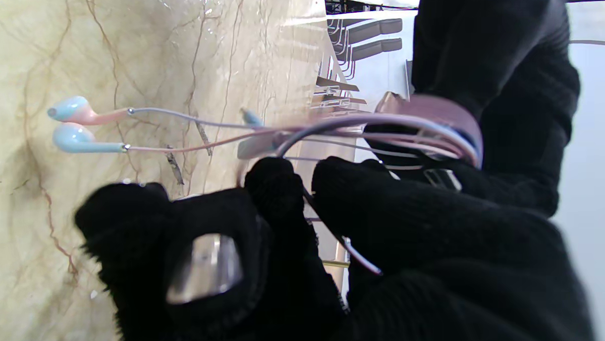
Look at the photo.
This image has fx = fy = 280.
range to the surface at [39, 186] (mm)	152
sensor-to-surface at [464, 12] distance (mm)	107
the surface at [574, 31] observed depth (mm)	936
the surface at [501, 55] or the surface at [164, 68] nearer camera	surface at [501, 55]
